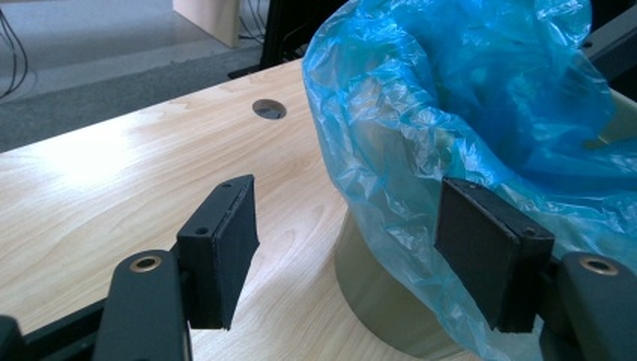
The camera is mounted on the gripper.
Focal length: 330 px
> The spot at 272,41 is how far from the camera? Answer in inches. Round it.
62 inches.
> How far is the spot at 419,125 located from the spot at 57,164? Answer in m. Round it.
0.35 meters.
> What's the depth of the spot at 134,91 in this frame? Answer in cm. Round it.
147 centimeters.
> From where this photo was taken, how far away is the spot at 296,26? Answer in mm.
1577 millimeters.
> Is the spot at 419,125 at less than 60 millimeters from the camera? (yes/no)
No.
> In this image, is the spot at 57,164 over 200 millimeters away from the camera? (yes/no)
Yes.
